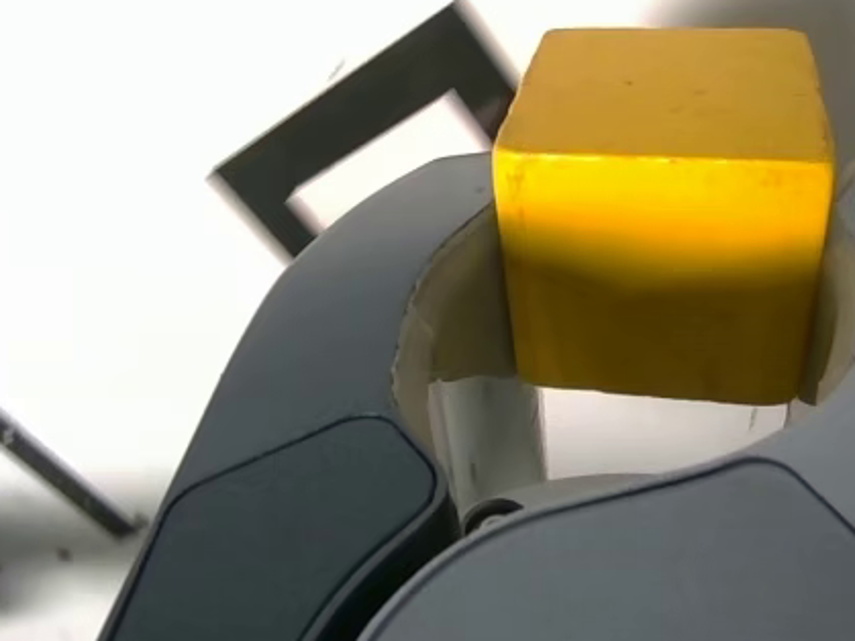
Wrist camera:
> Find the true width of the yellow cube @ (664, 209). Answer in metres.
0.04 m
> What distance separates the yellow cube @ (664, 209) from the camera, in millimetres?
93 mm
